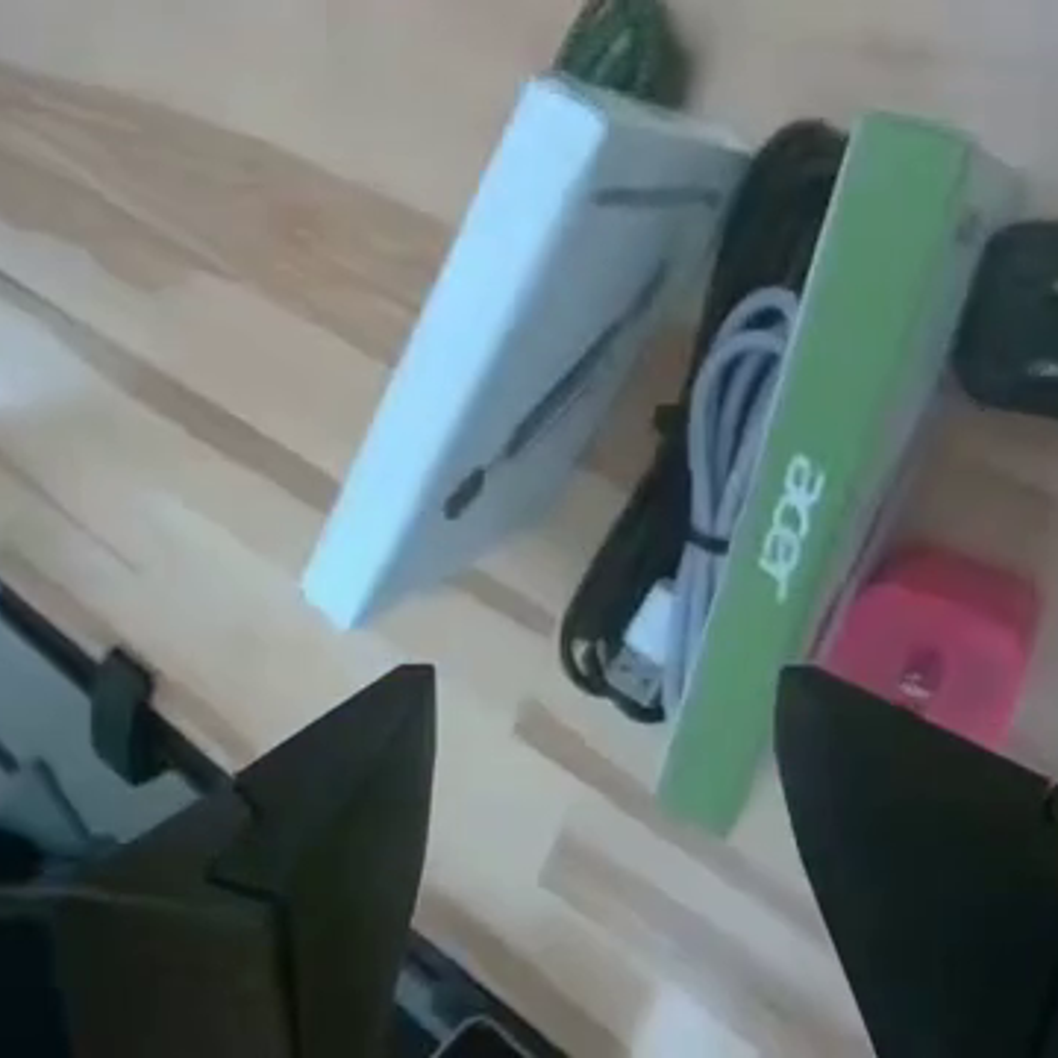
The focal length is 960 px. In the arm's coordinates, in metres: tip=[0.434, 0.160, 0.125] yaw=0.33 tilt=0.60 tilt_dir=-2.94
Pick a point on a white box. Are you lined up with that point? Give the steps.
White box: at (471, 354)
Spot straight below the gripper: (766, 579)
Error right in the image ≈ -0.057 m
Error up in the image ≈ 0.030 m
Image right, in the arm's axes = (cos(yaw), sin(yaw)) = (cos(0.33), sin(0.33)) = (0.946, 0.324)
Image up, in the arm's axes = (-sin(yaw), cos(yaw)) = (-0.324, 0.946)
Move = error right * image right + error up * image up = -0.057 * (0.946, 0.324) + 0.030 * (-0.324, 0.946) = (-0.064, 0.010) m
New position = tip + move = (0.434, 0.160) + (-0.064, 0.010) = (0.370, 0.170) m
Distance to move = sqrt((-0.064)^2 + 0.010^2) = 0.065 m
Lined up (within 0.02 m)? 0.065 >= 0.02, so no
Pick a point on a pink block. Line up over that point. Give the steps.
Pink block: at (933, 645)
Spot straight below the gripper: (766, 579)
Error right in the image ≈ 0.019 m
Error up in the image ≈ -0.022 m
Image right, in the arm's axes = (cos(yaw), sin(yaw)) = (cos(0.33), sin(0.33)) = (0.946, 0.324)
Image up, in the arm's axes = (-sin(yaw), cos(yaw)) = (-0.324, 0.946)
Move = error right * image right + error up * image up = 0.019 * (0.946, 0.324) + (-0.022) * (-0.324, 0.946) = (0.025, -0.015) m
New position = tip + move = (0.434, 0.160) + (0.025, -0.015) = (0.459, 0.145) m
Distance to move = sqrt(0.025^2 + (-0.015)^2) = 0.029 m
Lined up already (within 0.02 m)? 0.029 >= 0.02, so no
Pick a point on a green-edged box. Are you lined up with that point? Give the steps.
Green-edged box: at (824, 442)
Spot straight below the gripper: (766, 579)
Error right in the image ≈ 0.007 m
Error up in the image ≈ 0.022 m
Image right, in the arm's axes = (cos(yaw), sin(yaw)) = (cos(0.33), sin(0.33)) = (0.946, 0.324)
Image up, in the arm's axes = (-sin(yaw), cos(yaw)) = (-0.324, 0.946)
Move = error right * image right + error up * image up = 0.007 * (0.946, 0.324) + 0.022 * (-0.324, 0.946) = (-0.001, 0.023) m
New position = tip + move = (0.434, 0.160) + (-0.001, 0.023) = (0.433, 0.183) m
Distance to move = sqrt((-0.001)^2 + 0.023^2) = 0.023 m
Lined up (within 0.02 m)? 0.023 >= 0.02, so no
